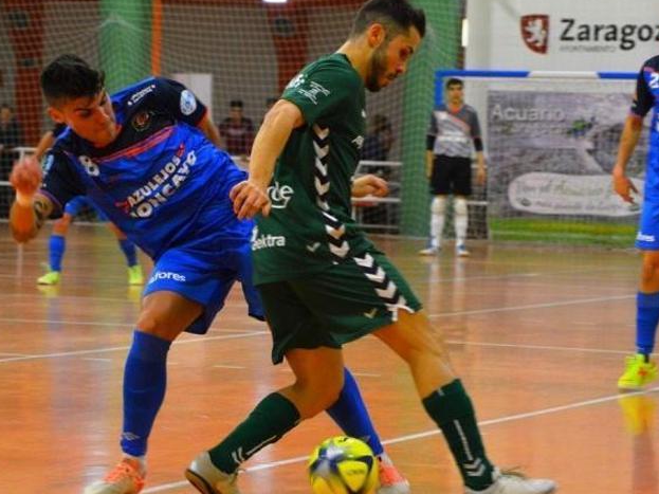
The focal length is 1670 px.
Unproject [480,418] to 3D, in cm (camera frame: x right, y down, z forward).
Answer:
(75, 84, 820)

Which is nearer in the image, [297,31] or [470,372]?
[470,372]

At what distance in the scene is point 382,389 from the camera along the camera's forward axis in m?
9.18

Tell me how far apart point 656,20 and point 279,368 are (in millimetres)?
15040

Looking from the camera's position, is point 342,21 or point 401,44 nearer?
point 401,44

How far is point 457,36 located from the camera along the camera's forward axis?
2549cm

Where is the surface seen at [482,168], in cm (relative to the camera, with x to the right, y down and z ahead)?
(199, -101, 2155)

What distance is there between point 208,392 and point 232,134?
17094mm

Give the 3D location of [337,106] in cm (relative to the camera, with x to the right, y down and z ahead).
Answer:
(3, -48, 563)

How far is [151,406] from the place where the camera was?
6308 mm

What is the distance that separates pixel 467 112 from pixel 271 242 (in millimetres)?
16088

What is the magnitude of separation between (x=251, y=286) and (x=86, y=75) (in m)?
1.02

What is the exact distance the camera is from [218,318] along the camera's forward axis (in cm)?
1312

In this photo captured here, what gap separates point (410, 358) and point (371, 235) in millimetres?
20465

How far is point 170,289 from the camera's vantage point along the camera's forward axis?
6.30 metres

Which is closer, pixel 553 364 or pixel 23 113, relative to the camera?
pixel 553 364

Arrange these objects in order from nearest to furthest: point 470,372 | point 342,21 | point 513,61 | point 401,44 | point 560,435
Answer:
point 401,44 → point 560,435 → point 470,372 → point 513,61 → point 342,21

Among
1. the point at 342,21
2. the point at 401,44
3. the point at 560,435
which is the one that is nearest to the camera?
the point at 401,44

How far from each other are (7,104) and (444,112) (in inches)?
534

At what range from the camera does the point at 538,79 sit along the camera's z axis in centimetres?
2388

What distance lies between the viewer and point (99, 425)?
784cm

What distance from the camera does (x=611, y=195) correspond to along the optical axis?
23.4 metres

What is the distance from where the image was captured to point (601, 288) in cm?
1672
